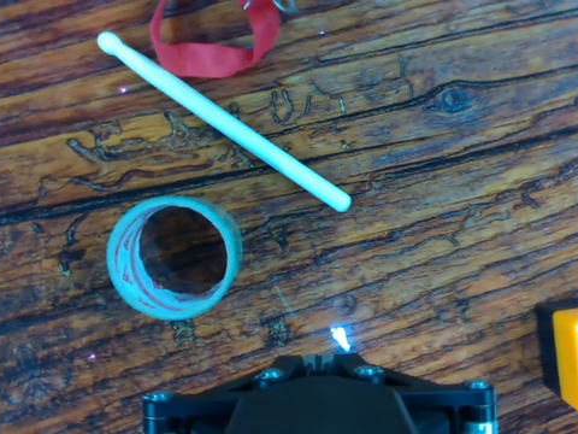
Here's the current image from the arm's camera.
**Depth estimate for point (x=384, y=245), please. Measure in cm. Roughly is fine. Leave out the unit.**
44

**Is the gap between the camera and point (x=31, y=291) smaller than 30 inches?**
yes

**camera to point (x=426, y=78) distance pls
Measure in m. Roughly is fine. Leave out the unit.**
0.44

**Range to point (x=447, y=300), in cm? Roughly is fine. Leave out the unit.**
44

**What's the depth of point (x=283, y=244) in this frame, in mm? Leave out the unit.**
444

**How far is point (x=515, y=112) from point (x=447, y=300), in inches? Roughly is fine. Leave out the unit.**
6

